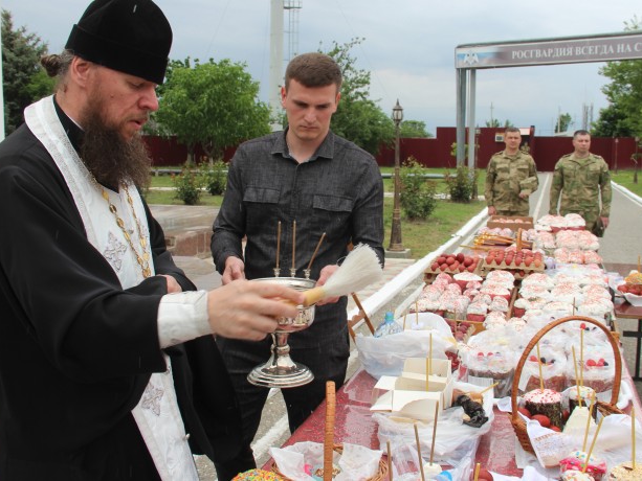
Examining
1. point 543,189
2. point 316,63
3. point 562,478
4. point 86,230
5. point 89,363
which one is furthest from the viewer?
point 543,189

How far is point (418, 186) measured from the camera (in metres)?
18.0

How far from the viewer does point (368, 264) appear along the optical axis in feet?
6.23

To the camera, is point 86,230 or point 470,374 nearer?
point 86,230

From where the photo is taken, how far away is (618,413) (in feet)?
8.10

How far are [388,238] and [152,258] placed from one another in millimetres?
12432

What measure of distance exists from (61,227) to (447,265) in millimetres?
4550

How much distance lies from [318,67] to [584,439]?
1809 mm

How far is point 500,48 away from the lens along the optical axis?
82.4 ft

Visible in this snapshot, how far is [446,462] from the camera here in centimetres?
225

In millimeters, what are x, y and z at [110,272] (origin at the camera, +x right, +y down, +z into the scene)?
(-492, 75, 1565)

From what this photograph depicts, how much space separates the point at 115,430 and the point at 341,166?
5.50 feet

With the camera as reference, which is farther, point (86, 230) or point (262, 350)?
point (262, 350)

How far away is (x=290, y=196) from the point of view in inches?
119

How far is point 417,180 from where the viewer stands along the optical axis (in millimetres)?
17928

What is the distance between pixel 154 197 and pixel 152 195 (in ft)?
3.49

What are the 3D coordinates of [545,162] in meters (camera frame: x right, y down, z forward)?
(17.60, -6.13, 52.00)

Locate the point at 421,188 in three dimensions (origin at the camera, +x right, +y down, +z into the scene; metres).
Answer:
(2.73, -1.41, 18.02)

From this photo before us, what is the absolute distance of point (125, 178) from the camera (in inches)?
73.7

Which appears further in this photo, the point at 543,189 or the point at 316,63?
the point at 543,189

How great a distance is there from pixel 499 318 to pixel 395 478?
1992mm

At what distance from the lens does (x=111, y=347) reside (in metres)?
1.38

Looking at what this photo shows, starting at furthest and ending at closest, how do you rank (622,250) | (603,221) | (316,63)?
(622,250) → (603,221) → (316,63)
